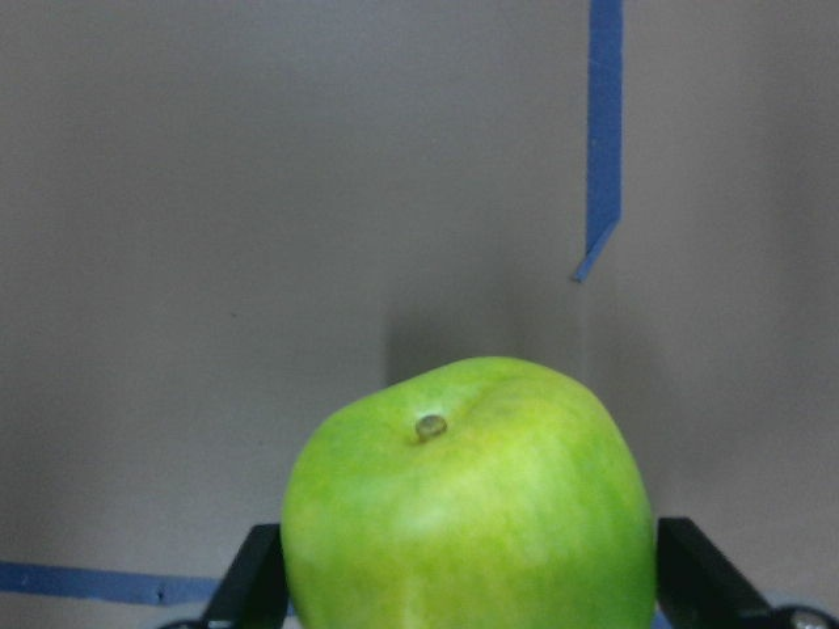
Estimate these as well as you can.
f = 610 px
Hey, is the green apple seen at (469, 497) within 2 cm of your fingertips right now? nope
